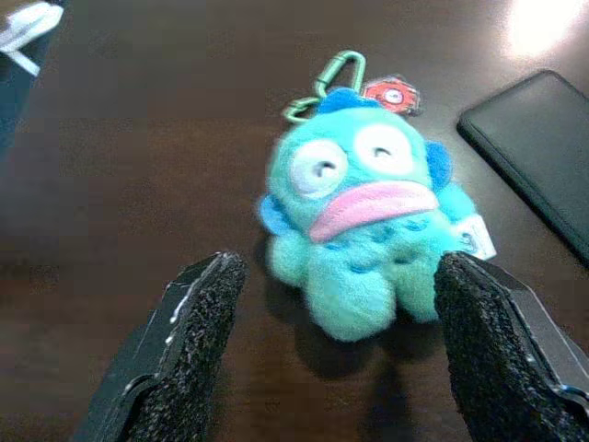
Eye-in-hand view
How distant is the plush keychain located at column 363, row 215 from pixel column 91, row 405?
~8.8 centimetres
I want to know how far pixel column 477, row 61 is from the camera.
~21.5 centimetres
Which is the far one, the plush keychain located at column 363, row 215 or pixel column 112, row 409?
The plush keychain located at column 363, row 215
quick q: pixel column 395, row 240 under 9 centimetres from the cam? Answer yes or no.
No
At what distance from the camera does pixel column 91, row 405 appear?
~6.4 centimetres
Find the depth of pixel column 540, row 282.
~14.9 centimetres
